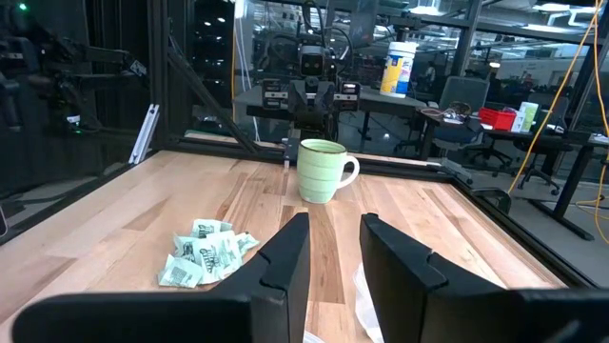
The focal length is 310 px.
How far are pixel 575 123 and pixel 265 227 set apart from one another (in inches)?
151.73

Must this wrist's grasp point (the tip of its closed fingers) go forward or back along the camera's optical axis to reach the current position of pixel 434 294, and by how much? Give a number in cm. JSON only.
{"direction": "back", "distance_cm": 5.3}

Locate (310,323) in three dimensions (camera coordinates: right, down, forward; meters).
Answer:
(0.000, 0.152, 0.307)

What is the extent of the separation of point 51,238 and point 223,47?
11.634ft

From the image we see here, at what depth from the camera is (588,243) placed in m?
2.580

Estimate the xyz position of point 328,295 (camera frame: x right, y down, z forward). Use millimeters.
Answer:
(21, 140, 348)

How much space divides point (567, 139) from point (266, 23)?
3238mm

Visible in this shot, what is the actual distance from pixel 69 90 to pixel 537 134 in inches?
117.33

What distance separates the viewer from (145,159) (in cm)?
69.0

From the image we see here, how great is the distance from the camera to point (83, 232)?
39.5cm

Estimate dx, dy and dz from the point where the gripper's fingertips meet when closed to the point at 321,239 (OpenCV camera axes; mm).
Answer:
(5, 81, 349)

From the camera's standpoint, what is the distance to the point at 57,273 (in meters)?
0.322

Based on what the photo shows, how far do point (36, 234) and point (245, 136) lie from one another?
18.62 inches

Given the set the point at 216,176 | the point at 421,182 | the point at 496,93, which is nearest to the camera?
the point at 216,176

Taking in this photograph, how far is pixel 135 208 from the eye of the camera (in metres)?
0.474

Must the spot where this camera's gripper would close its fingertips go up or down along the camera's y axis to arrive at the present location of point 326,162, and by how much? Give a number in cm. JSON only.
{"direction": "up", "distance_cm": 3.7}

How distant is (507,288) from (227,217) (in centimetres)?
41.1

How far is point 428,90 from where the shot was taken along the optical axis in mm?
3853

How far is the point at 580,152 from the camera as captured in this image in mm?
2791

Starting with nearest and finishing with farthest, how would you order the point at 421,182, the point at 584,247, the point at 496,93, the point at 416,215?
the point at 416,215 < the point at 421,182 < the point at 584,247 < the point at 496,93

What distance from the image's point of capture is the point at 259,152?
77.9 cm

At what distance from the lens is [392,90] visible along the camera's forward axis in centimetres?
135.0

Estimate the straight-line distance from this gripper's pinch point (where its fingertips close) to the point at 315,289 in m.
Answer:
0.274

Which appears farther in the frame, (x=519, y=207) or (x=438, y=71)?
(x=438, y=71)

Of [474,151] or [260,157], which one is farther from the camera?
[474,151]

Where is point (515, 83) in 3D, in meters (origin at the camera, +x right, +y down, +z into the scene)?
(2.426, -1.064, 3.585)

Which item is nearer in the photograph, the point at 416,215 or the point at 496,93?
the point at 416,215
